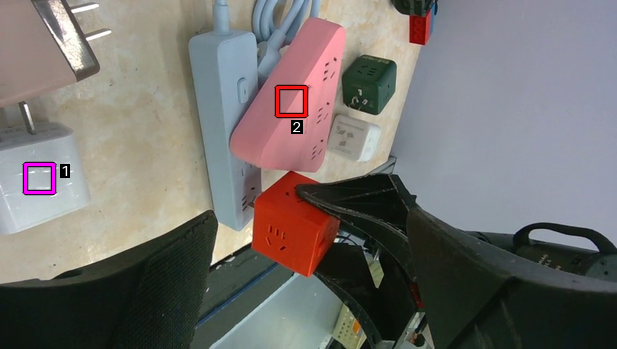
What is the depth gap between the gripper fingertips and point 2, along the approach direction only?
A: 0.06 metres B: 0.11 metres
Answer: B: 0.11 metres
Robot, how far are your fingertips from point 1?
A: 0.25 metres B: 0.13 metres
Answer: B: 0.13 metres
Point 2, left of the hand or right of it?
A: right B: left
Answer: B: left
